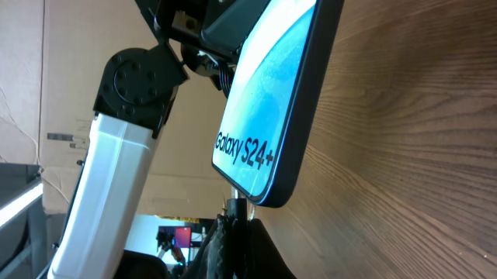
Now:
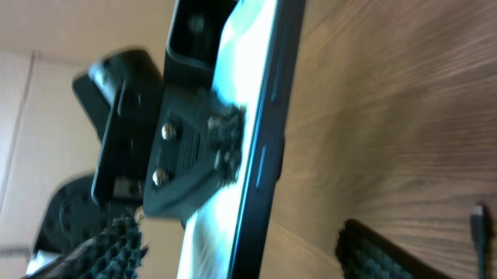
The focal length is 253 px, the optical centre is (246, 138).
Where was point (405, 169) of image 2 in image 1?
[494, 89]
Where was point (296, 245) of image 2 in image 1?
[322, 164]
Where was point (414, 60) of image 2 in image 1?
out of view
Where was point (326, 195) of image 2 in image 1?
[370, 116]
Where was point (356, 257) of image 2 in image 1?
on the gripper
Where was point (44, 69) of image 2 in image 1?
out of view
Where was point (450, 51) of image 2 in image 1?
out of view
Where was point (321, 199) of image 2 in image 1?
[362, 120]
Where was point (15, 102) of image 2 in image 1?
out of view
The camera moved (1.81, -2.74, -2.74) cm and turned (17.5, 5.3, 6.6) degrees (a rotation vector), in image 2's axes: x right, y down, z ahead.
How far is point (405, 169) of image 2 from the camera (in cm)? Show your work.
In image 1: (494, 89)
Lens distortion: small
With the camera's turn undone = (494, 89) rotated by (-17.5, -5.3, -6.6) degrees = (444, 144)
Shift in x = 444 - 405 = 39 px
Pixels from centre = 444 - 246 = 198 px
Depth = (focal length · move right - pixels from centre · move ahead) / shift = (253 · 1.81 - 198 · (-2.74)) / 39 = (457.93 - (-542.52)) / 39 = 1000.45 / 39 = 25.7 cm
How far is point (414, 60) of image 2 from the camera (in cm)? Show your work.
In image 1: out of view, so can't triangulate
Depth by eye ≈ 25.2 cm
